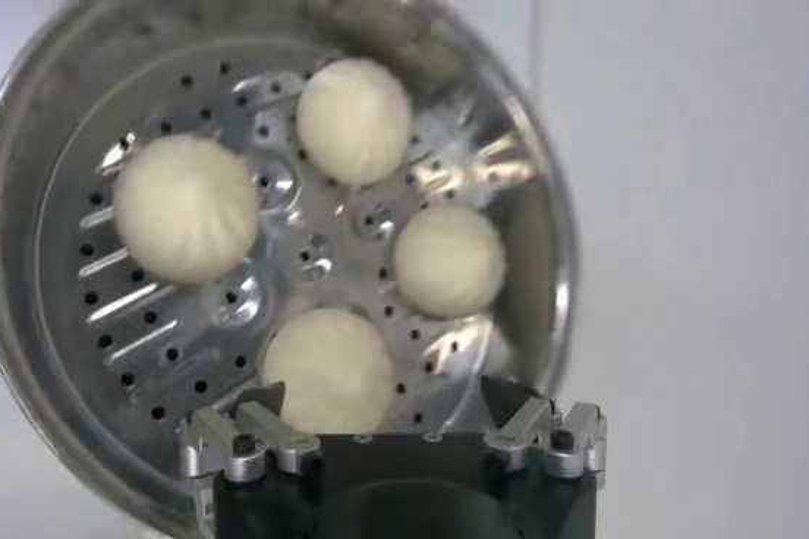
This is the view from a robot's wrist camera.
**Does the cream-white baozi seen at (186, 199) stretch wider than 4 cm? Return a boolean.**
True

